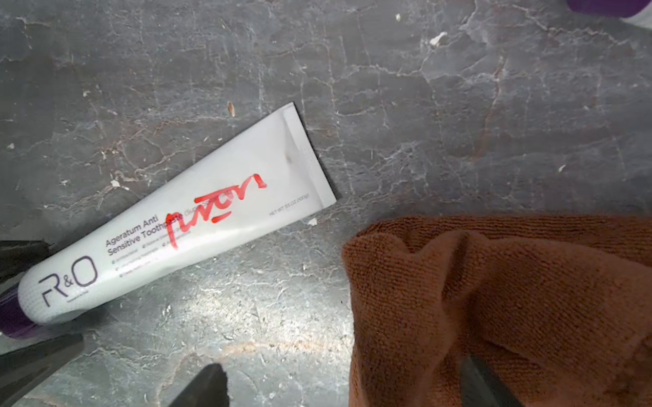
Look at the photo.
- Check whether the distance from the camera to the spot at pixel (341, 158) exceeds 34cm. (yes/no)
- no
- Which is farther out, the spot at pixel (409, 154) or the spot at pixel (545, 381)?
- The spot at pixel (409, 154) is more distant.
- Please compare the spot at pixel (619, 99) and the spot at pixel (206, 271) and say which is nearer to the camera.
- That would be the spot at pixel (619, 99).
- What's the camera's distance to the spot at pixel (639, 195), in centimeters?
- The spot at pixel (639, 195) sits about 13.5cm away.
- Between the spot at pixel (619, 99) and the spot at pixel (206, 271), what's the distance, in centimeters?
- Best guess: 20.0cm.
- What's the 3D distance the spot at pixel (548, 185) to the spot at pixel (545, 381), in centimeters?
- It's about 7.3cm.
